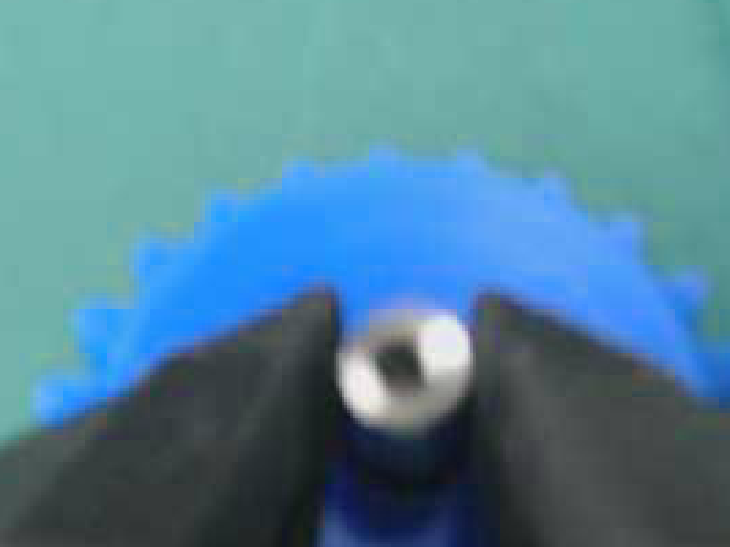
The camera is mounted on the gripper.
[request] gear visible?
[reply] yes
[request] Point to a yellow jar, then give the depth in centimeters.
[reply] This image doesn't seem to have a yellow jar in it.
